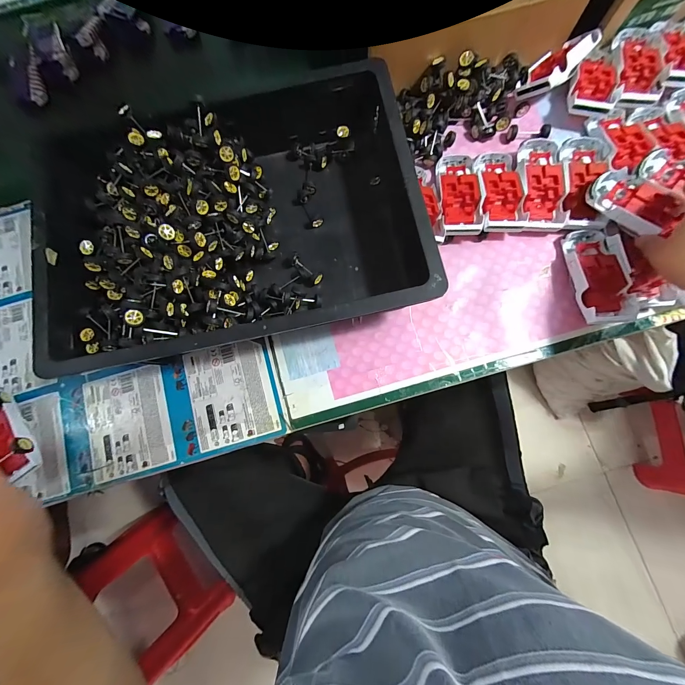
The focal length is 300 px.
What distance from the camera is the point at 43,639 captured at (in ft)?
0.89

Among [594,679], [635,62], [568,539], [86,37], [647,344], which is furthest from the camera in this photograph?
[568,539]

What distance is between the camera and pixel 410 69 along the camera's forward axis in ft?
1.38

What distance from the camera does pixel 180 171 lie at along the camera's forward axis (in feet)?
1.23

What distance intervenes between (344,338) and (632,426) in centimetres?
115.5

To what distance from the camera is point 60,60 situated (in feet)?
1.63

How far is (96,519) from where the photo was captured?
39.17 inches

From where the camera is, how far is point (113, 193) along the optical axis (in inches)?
14.90

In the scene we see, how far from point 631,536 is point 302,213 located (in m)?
1.36

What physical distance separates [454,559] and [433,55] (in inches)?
24.34

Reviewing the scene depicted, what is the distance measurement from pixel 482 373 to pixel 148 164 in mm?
497

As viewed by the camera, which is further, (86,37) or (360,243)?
(86,37)

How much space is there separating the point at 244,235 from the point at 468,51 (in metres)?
0.38

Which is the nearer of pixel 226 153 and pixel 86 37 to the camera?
pixel 226 153

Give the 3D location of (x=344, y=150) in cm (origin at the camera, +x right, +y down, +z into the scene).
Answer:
(0.3, -28.1, 43.7)

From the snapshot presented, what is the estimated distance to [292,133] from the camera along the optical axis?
43.0 cm

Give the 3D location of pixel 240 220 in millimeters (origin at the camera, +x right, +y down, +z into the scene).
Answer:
(-127, -153, 374)

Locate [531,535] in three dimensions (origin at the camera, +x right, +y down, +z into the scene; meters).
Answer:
(0.268, 0.273, 0.423)

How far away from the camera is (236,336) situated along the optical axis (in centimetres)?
32.1

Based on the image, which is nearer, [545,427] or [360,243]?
[360,243]

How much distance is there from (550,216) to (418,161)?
7.76 inches

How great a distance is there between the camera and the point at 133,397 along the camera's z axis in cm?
40.0

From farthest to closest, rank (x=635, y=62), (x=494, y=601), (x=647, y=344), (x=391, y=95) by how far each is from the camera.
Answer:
1. (x=647, y=344)
2. (x=635, y=62)
3. (x=391, y=95)
4. (x=494, y=601)
